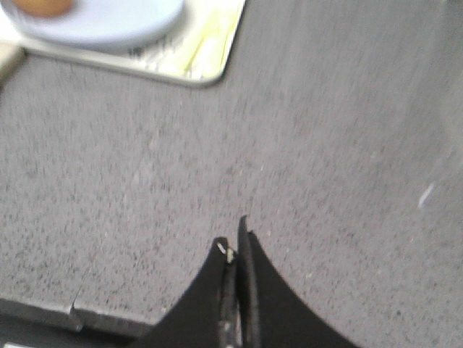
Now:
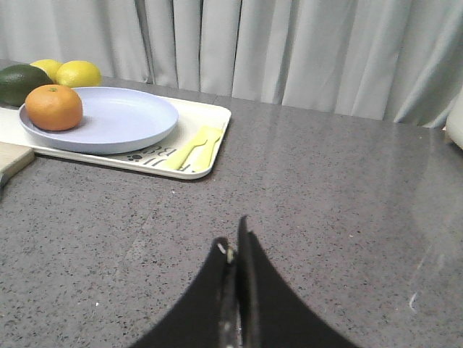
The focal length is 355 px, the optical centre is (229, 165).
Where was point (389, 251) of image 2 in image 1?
[413, 172]
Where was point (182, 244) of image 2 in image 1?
[191, 167]
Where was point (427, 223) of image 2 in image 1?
[461, 138]
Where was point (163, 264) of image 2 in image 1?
[171, 190]
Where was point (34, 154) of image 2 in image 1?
[24, 51]
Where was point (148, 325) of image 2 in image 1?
[158, 255]
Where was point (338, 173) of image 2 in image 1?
[369, 73]
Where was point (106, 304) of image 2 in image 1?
[115, 235]
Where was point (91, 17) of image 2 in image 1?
out of view
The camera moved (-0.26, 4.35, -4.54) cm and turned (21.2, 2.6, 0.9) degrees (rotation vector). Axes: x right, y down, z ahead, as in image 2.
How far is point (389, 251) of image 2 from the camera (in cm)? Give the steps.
In image 1: (413, 172)
Lens distortion: small
Without the rotation = (413, 172) rotated by (-21.2, -2.6, -0.9) degrees = (407, 306)
Shift in y = 306 − 251 = 55 px
Pixels from centre = 306 − 165 = 141 px
Depth = (focal length × move down − pixels from centre × move ahead) ÷ shift = (355 × 4.35 − 141 × (-4.54)) ÷ 55 = (1544.25 − (-640.14)) ÷ 55 = 2184.39 ÷ 55 = 39.7 cm
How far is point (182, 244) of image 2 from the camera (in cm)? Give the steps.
In image 1: (191, 167)
Lens distortion: small
Without the rotation = (191, 167) rotated by (-21.2, -2.6, -0.9) degrees = (172, 306)
Shift in y = 306 − 244 = 62 px
Pixels from centre = 306 − 165 = 141 px
Depth = (focal length × move down − pixels from centre × move ahead) ÷ shift = (355 × 4.35 − 141 × (-4.54)) ÷ 62 = (1544.25 − (-640.14)) ÷ 62 = 2184.39 ÷ 62 = 35.2 cm
